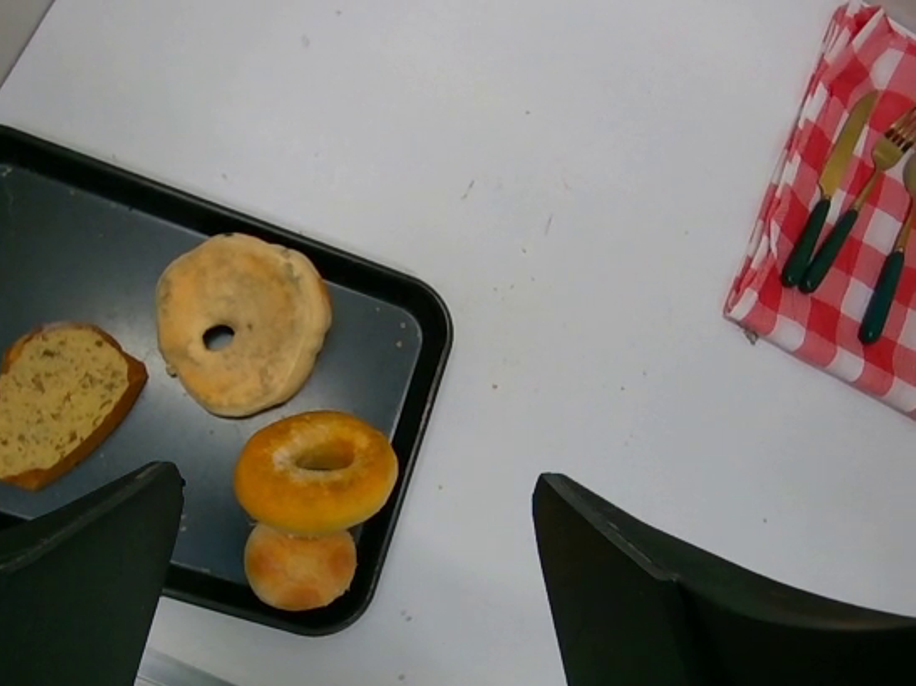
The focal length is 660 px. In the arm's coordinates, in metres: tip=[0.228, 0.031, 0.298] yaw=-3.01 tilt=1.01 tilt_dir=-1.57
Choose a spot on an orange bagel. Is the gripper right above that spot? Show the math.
Orange bagel: pixel (315, 472)
Going straight down, the gripper lands at: (293, 483)
Error right in the picture: about 0.013 m
Error up in the picture: about 0.006 m
Picture right, in the arm's axes = (cos(yaw), sin(yaw)) = (cos(-3.01), sin(-3.01)) = (-0.991, -0.131)
Picture up, in the arm's axes = (-sin(yaw), cos(yaw)) = (0.131, -0.991)
Move = error right * picture right + error up * picture up = 0.013 * (-0.991, -0.131) + 0.006 * (0.131, -0.991) = (-0.012, -0.008) m
Goal = tip + move = (0.228, 0.031) + (-0.012, -0.008) = (0.216, 0.023) m
Length of the move = sqrt((-0.012)^2 + (-0.008)^2) = 0.014 m
Lined up (within 0.02 m)? 0.014 < 0.02, so yes
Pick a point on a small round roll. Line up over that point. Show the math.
Small round roll: pixel (292, 573)
Going straight down, the gripper lands at: (293, 483)
Error right in the picture: about 0.002 m
Error up in the picture: about -0.053 m
Picture right, in the arm's axes = (cos(yaw), sin(yaw)) = (cos(-3.01), sin(-3.01)) = (-0.991, -0.131)
Picture up, in the arm's axes = (-sin(yaw), cos(yaw)) = (0.131, -0.991)
Move = error right * picture right + error up * picture up = 0.002 * (-0.991, -0.131) + (-0.053) * (0.131, -0.991) = (-0.009, 0.052) m
Goal = tip + move = (0.228, 0.031) + (-0.009, 0.052) = (0.219, 0.083) m
Length of the move = sqrt((-0.009)^2 + 0.052^2) = 0.053 m
Lined up before moving (within 0.02 m)? 0.053 >= 0.02, so no
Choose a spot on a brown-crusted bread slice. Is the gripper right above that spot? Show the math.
Brown-crusted bread slice: pixel (66, 389)
Going straight down, the gripper lands at: (293, 483)
Error right in the picture: about -0.133 m
Error up in the picture: about 0.055 m
Picture right, in the arm's axes = (cos(yaw), sin(yaw)) = (cos(-3.01), sin(-3.01)) = (-0.991, -0.131)
Picture up, in the arm's axes = (-sin(yaw), cos(yaw)) = (0.131, -0.991)
Move = error right * picture right + error up * picture up = -0.133 * (-0.991, -0.131) + 0.055 * (0.131, -0.991) = (0.139, -0.037) m
Goal = tip + move = (0.228, 0.031) + (0.139, -0.037) = (0.367, -0.006) m
Length of the move = sqrt(0.139^2 + (-0.037)^2) = 0.144 m
Lined up (within 0.02 m)? 0.144 >= 0.02, so no
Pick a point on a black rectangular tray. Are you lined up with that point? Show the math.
Black rectangular tray: pixel (20, 233)
Going straight down, the gripper lands at: (293, 483)
Error right in the picture: about -0.171 m
Error up in the picture: about 0.156 m
Picture right, in the arm's axes = (cos(yaw), sin(yaw)) = (cos(-3.01), sin(-3.01)) = (-0.991, -0.131)
Picture up, in the arm's axes = (-sin(yaw), cos(yaw)) = (0.131, -0.991)
Move = error right * picture right + error up * picture up = -0.171 * (-0.991, -0.131) + 0.156 * (0.131, -0.991) = (0.190, -0.132) m
Goal = tip + move = (0.228, 0.031) + (0.190, -0.132) = (0.418, -0.101) m
Length of the move = sqrt(0.190^2 + (-0.132)^2) = 0.231 m
Lined up (within 0.02 m)? 0.231 >= 0.02, so no
